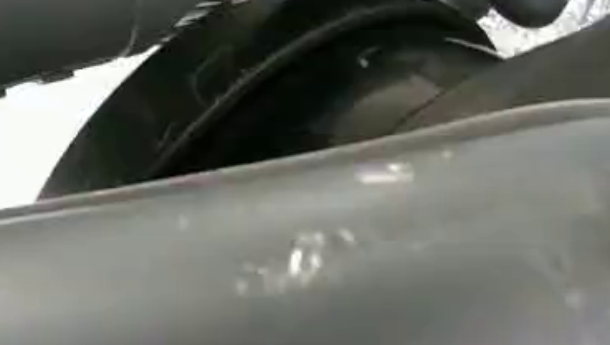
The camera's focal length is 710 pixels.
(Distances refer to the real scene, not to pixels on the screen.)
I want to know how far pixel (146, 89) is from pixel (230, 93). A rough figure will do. Approx. 1 cm
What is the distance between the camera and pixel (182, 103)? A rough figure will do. Approx. 9 cm
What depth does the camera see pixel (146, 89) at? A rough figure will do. Approx. 9 cm
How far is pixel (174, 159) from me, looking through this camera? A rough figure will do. Approx. 8 cm
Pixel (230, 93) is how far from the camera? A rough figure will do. Approx. 9 cm
